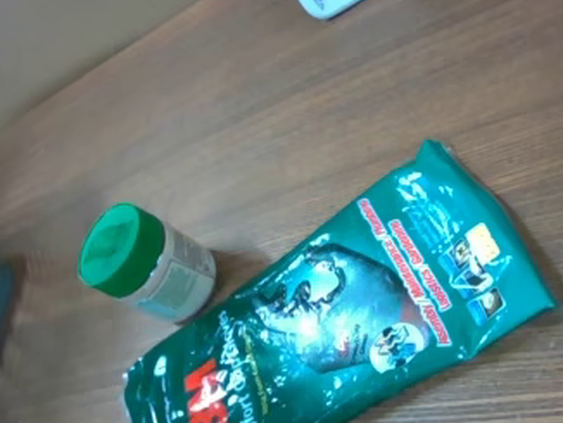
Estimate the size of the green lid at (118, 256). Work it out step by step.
True size ≈ 6.1 cm
Edge pixels: (102, 290), (142, 210)
Size in pixels = √((142 - 102)² + (290 - 210)²) = 89 px
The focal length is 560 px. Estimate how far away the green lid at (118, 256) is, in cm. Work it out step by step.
Depth = focal length × true size / size in pixels = 560 × 6.1 / 89 = 38.4 cm
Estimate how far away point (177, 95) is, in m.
0.603
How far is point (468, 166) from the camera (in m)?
0.348
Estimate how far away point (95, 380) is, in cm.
47.6
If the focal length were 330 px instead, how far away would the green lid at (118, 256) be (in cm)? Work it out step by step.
Depth = focal length × true size / size in pixels = 330 × 6.1 / 89 = 22.6 cm
